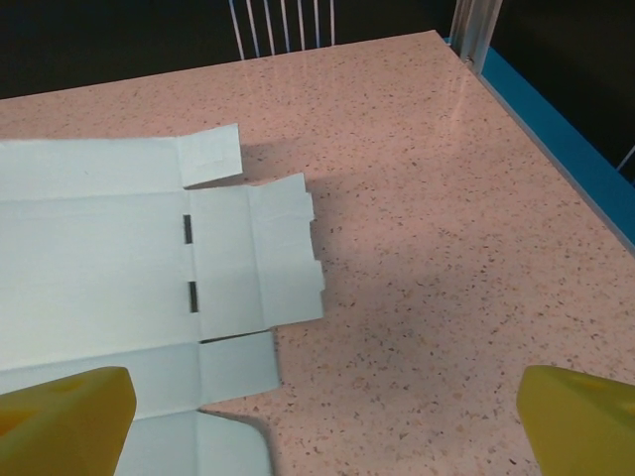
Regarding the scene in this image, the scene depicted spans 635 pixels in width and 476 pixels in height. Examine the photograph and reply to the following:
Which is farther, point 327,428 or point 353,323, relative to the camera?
point 353,323

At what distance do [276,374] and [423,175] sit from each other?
202 mm

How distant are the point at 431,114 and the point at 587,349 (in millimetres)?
246

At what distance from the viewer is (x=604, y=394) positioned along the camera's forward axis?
7.3cm

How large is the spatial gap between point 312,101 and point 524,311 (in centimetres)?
28.2

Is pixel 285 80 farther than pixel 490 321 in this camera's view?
Yes

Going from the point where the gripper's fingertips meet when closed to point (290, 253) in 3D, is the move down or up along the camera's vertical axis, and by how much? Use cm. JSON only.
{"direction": "up", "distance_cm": 2.7}

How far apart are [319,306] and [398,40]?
1.238ft

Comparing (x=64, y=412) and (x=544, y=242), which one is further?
(x=544, y=242)

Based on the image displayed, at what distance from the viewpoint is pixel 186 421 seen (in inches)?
8.59

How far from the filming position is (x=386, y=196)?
1.034 ft

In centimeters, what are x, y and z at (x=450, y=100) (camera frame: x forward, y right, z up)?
(39.0, 13.3, 14.3)

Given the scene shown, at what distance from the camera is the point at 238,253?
0.255 metres

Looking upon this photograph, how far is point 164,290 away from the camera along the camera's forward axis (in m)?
0.245

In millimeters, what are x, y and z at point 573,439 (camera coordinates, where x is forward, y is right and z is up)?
(74, 49, -38)

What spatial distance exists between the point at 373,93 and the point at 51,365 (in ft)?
1.182

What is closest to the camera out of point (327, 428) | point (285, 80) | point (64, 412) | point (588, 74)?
point (64, 412)

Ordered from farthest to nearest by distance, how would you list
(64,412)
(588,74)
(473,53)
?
(473,53), (588,74), (64,412)

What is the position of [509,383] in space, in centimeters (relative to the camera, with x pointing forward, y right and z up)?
(22.2, 11.0, -8.1)

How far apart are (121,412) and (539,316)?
0.798ft

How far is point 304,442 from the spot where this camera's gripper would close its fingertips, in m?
0.138

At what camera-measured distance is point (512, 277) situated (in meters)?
0.264

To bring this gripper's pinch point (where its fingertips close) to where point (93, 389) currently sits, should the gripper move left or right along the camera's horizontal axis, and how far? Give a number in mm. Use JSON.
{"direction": "left", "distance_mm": 48}

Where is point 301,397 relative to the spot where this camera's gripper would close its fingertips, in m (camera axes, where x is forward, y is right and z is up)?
(0.130, -0.012, -0.055)

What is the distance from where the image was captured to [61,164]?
23.9 cm

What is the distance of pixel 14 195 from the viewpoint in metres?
0.232

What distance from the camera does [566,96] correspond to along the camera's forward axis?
1.222ft
